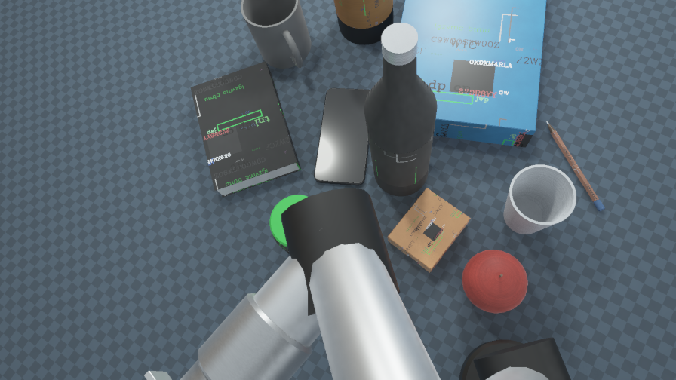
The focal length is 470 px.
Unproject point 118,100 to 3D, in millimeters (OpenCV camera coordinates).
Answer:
(-359, -146, 770)

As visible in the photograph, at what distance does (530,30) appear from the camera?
65.5 centimetres

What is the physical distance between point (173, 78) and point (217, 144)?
0.563 ft

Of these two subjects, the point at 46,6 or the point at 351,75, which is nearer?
the point at 351,75

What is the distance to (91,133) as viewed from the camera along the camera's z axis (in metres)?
0.757

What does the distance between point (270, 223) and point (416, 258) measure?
19.0 cm

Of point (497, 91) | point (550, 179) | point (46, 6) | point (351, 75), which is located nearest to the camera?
point (550, 179)

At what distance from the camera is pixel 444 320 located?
0.595 m

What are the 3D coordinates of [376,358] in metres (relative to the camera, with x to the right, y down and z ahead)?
(0.022, 0.096, 0.267)

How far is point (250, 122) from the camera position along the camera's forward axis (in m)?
0.690

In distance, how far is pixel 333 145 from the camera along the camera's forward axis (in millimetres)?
685

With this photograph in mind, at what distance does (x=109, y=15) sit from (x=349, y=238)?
717 millimetres

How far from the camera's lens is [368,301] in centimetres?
30.4

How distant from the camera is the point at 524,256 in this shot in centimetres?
60.8

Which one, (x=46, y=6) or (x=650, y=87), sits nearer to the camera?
(x=650, y=87)

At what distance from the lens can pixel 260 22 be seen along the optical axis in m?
0.739

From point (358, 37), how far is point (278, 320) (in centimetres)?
50.6

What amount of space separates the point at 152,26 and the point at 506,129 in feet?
2.002

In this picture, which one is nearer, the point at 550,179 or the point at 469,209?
the point at 550,179

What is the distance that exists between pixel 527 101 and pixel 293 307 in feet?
1.437

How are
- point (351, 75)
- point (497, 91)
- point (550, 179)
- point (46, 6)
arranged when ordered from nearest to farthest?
point (550, 179) < point (497, 91) < point (351, 75) < point (46, 6)

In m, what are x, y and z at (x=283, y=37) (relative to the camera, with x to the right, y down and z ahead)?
(-0.079, -0.220, 0.680)

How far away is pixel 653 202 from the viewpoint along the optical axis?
1.998 ft
